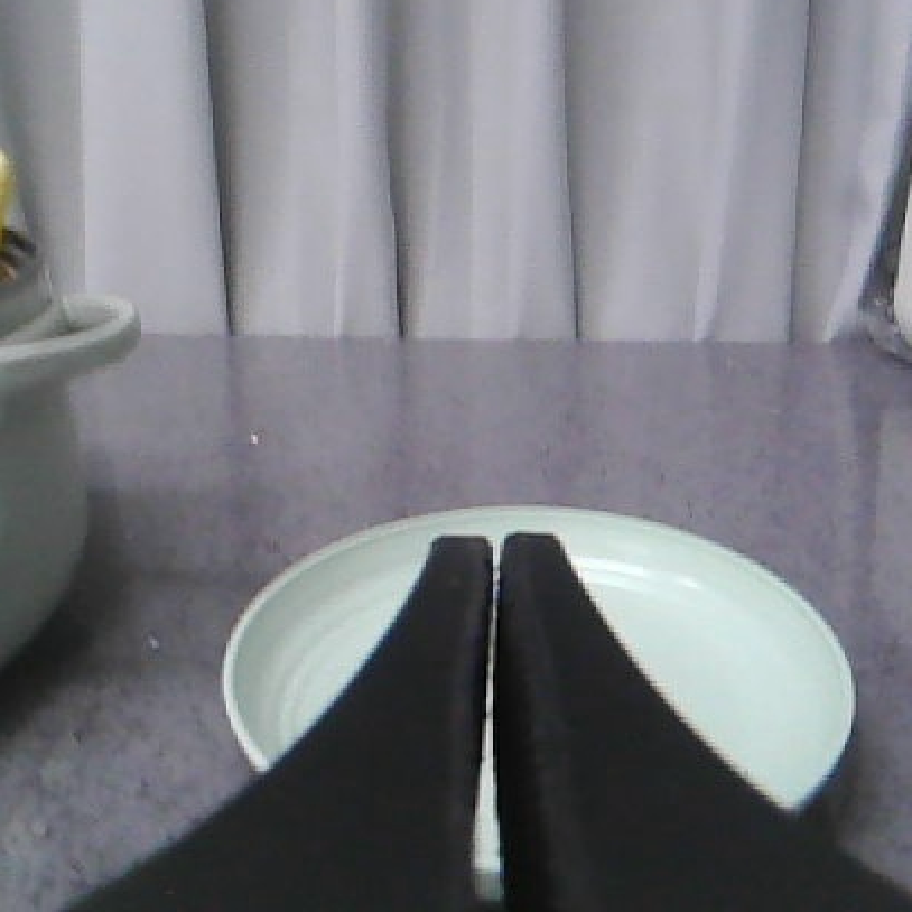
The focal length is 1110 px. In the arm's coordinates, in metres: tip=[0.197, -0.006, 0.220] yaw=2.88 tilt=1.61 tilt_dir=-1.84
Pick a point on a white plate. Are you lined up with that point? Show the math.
White plate: at (740, 655)
Spot straight below the gripper: below the image
Error right in the image ≈ 0.083 m
Error up in the image ≈ 0.218 m
Image right, in the arm's axes = (cos(yaw), sin(yaw)) = (cos(2.88), sin(2.88)) = (-0.966, 0.259)
Image up, in the arm's axes = (-sin(yaw), cos(yaw)) = (-0.259, -0.966)
Move = error right × image right + error up × image up = 0.083 × (-0.966, 0.259) + 0.218 × (-0.259, -0.966) = (-0.137, -0.189) m
New position = tip + move = (0.197, -0.006) + (-0.137, -0.189) = (0.060, -0.195) m
Length of the move = √((-0.137)² + (-0.189)²) = 0.233 m
Lined up (within 0.02 m)? 0.233 ≥ 0.02, so no
